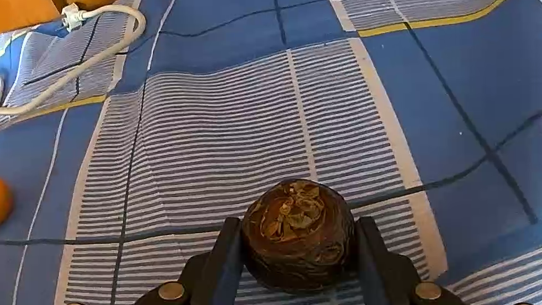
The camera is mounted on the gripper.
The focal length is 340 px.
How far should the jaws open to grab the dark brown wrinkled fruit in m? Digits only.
0.036
